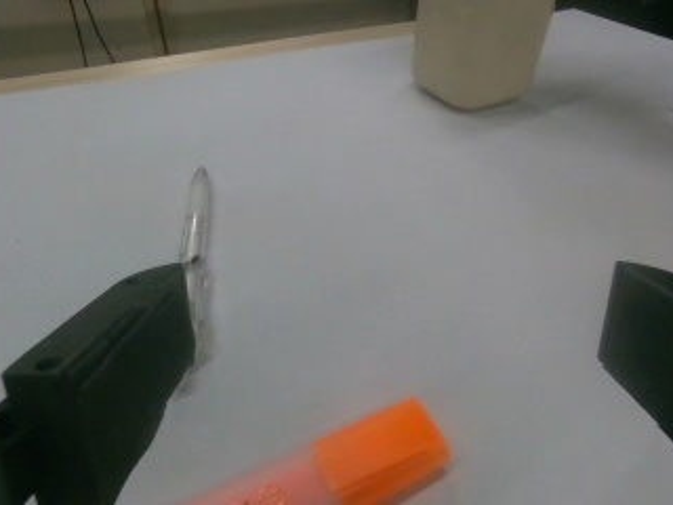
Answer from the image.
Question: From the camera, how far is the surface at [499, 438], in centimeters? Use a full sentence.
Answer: Measured from the camera, the surface at [499, 438] is 16.2 centimeters away.

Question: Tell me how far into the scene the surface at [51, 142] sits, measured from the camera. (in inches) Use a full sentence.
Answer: The surface at [51, 142] is at a depth of 12.1 inches.

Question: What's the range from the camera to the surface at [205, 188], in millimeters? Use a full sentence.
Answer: The distance from the camera to the surface at [205, 188] is 263 millimeters.

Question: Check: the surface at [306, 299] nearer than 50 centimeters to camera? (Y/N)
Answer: Y

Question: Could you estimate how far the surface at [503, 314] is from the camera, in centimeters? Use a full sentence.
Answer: The surface at [503, 314] sits 20.5 centimeters from the camera.

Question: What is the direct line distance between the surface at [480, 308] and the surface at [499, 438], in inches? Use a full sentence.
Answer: The distance from the surface at [480, 308] to the surface at [499, 438] is 2.4 inches.

